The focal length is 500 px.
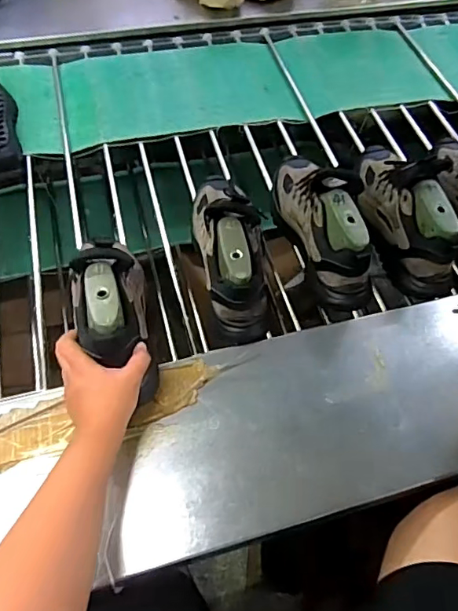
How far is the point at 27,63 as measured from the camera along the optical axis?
1.16 metres

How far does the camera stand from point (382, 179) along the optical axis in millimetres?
843

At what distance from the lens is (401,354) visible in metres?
0.72

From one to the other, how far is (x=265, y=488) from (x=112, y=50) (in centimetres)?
107.4

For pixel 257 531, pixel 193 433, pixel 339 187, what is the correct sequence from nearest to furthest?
pixel 257 531 < pixel 193 433 < pixel 339 187

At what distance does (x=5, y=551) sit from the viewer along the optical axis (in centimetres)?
42.0

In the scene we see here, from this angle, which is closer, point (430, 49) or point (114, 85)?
point (114, 85)

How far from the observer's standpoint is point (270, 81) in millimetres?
1130

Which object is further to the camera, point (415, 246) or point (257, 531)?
point (415, 246)

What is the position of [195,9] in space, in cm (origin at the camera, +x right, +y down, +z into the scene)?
(-8.5, -75.4, 126.2)

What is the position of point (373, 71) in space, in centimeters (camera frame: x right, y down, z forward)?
(35.7, -57.8, 122.1)

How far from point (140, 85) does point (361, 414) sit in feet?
2.84

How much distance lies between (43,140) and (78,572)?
837mm

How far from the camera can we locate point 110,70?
3.790ft

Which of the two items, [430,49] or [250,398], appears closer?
[250,398]

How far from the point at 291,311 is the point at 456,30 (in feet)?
3.05

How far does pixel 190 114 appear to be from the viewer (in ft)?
3.44

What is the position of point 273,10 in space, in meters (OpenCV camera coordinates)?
(0.117, -0.770, 1.293)

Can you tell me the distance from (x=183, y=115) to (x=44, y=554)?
2.836 feet

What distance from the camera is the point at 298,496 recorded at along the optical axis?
2.004 ft

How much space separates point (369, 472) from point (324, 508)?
2.82 inches

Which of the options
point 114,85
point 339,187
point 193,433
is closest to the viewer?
point 193,433

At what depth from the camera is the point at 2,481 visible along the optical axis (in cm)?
61.1
